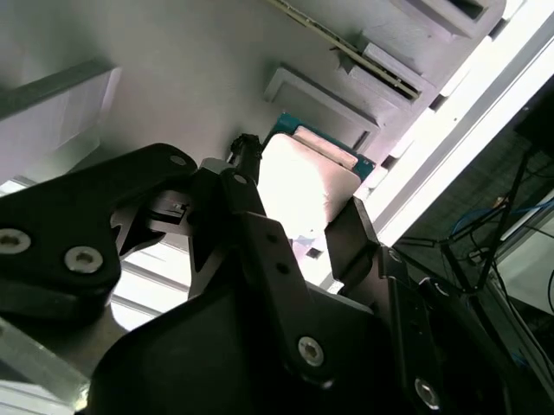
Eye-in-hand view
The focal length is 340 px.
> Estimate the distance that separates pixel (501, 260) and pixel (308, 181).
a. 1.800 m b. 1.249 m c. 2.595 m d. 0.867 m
b
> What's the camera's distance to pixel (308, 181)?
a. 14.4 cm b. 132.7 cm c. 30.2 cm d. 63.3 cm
a
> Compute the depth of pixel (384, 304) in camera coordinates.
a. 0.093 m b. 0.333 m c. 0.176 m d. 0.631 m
a
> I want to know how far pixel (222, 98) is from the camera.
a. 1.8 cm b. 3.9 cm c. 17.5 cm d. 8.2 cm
c
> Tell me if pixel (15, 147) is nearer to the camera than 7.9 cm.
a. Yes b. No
b
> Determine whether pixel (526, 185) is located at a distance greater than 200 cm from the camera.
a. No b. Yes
a
